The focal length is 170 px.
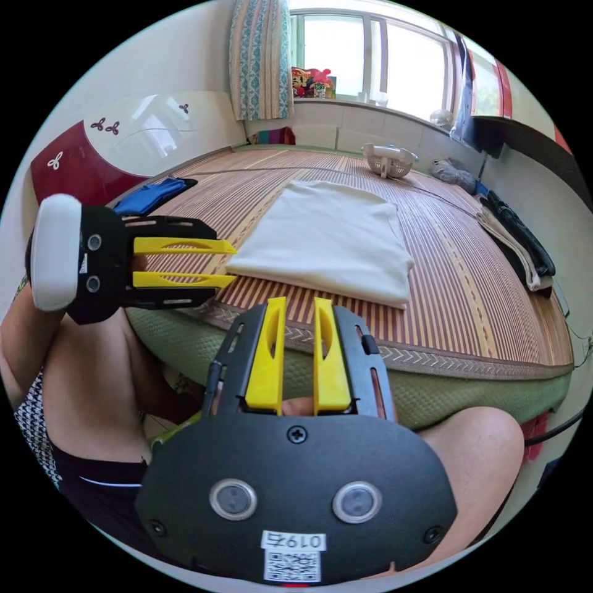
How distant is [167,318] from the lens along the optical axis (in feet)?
0.681

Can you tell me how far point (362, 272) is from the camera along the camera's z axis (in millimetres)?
211

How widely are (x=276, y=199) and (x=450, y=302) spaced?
1.258 ft

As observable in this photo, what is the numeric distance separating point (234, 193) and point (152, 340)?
0.429m

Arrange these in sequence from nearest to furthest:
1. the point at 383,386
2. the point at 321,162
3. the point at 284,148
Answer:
the point at 383,386 → the point at 321,162 → the point at 284,148

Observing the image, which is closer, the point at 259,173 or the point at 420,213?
the point at 420,213

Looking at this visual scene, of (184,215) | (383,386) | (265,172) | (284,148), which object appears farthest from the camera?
(284,148)

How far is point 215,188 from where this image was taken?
472 mm

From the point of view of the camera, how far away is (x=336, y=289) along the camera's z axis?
20.7 cm

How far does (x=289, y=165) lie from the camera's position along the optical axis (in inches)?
25.32

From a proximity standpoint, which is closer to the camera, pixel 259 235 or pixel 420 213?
pixel 259 235

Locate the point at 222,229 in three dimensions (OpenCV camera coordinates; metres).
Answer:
(-0.144, -0.141, 0.303)

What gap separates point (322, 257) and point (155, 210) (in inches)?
23.63

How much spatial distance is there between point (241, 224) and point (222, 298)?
0.572ft

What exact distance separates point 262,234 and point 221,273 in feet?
0.307

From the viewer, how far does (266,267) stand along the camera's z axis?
0.734ft

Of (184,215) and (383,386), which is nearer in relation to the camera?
(383,386)

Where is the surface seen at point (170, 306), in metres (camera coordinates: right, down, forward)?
(-0.128, 0.004, 0.149)

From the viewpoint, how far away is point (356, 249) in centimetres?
24.1

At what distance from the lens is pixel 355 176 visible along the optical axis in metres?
0.549

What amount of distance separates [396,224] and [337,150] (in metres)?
1.466

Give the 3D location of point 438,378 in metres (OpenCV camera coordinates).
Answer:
(0.160, 0.087, 0.144)

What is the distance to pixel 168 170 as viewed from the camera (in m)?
0.694
